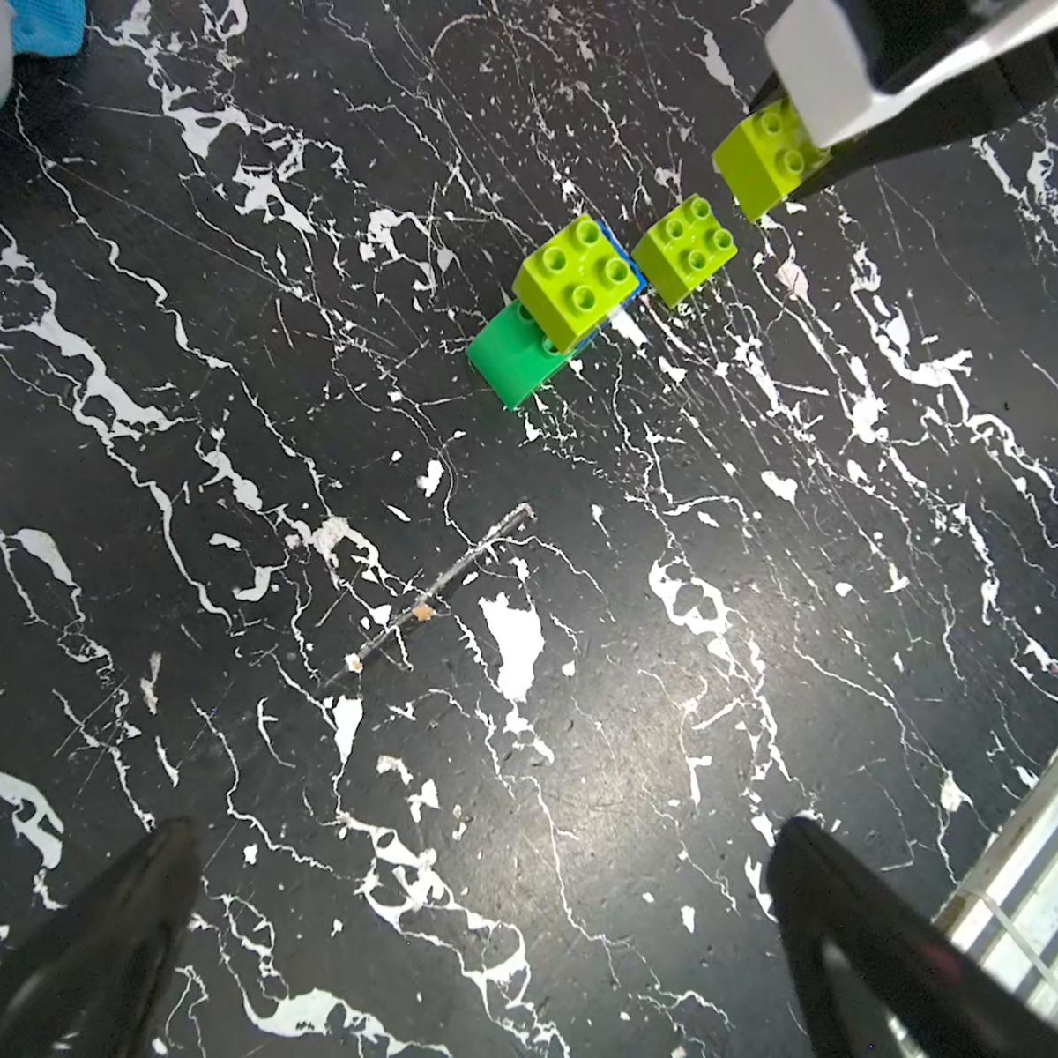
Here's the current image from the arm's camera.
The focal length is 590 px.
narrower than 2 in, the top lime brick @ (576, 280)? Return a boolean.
true
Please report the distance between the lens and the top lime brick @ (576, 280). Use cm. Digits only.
20.8
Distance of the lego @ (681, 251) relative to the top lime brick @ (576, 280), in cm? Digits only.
6.0
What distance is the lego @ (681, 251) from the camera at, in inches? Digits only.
9.4
